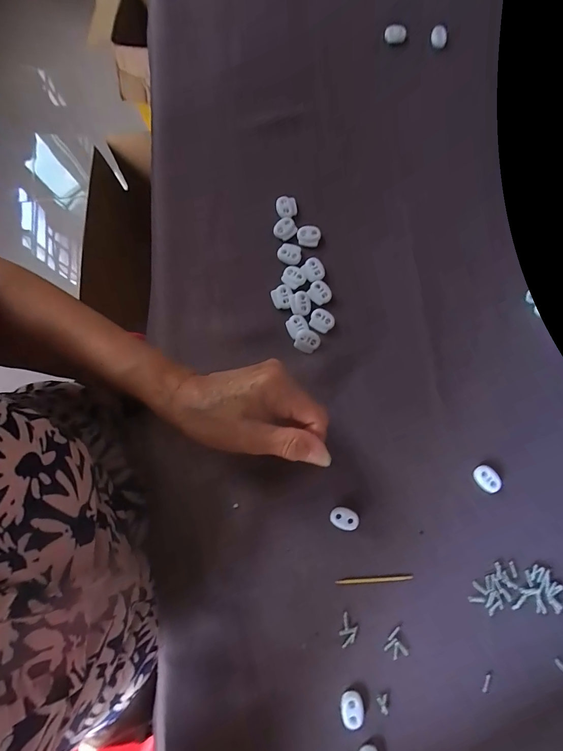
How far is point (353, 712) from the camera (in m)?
0.25
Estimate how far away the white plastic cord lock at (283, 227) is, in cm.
33.0
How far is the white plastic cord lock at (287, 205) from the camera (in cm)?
33.6
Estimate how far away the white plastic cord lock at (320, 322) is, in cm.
31.5
